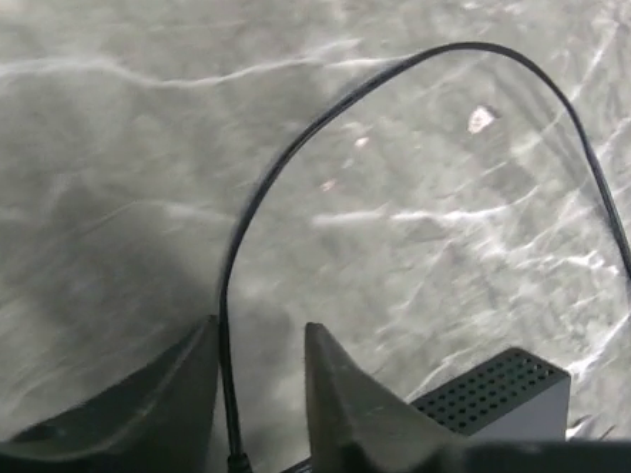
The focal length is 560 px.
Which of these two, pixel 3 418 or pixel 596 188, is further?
pixel 596 188

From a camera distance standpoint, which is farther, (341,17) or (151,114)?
(341,17)

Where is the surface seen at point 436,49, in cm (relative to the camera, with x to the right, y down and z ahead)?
(3.5, -5.5, 16.9)

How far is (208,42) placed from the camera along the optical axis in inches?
5.18

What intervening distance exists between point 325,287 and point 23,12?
0.104 m

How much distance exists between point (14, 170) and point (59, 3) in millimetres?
35

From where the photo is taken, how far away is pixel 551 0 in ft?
0.624

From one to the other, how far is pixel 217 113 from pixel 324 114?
3.1cm

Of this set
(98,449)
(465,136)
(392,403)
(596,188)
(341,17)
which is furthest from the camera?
(596,188)

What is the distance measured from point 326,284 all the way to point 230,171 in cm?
4.8

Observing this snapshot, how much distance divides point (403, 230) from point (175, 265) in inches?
2.96

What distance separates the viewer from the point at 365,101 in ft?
0.523

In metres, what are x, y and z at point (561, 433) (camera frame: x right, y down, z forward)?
(0.101, 0.081, 0.229)

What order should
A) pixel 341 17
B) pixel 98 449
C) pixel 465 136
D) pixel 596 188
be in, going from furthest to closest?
1. pixel 596 188
2. pixel 465 136
3. pixel 341 17
4. pixel 98 449

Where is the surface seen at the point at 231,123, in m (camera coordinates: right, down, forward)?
(-0.021, -0.028, 0.139)

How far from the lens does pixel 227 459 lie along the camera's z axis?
0.163m

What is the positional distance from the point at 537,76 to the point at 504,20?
25 millimetres

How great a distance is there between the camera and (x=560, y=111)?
0.678 feet

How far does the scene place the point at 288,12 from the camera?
0.462 ft

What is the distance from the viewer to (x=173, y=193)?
0.444 feet

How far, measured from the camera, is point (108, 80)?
0.398ft

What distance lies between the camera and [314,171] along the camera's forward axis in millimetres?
156
